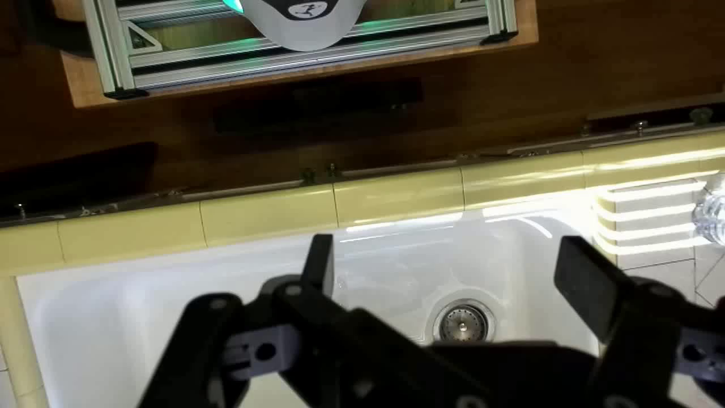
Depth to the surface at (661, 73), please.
136.1 centimetres
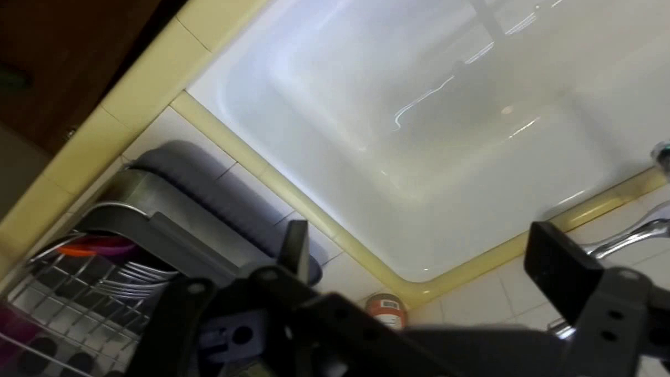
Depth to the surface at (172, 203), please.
47.8 centimetres
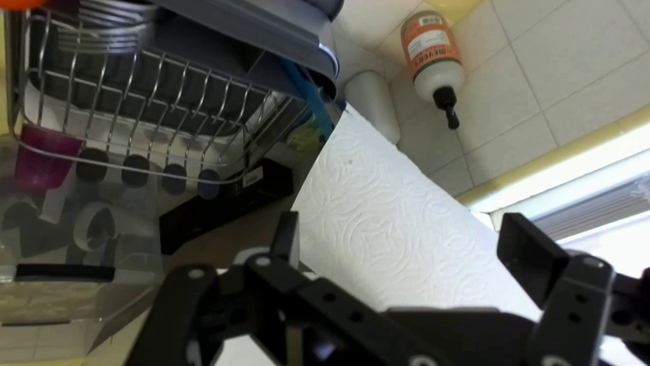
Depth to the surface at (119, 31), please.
29.2 centimetres
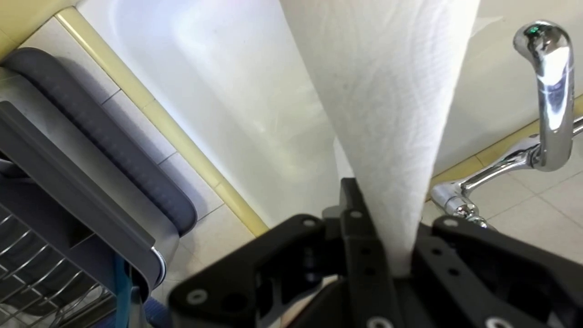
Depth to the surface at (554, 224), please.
40.8 centimetres
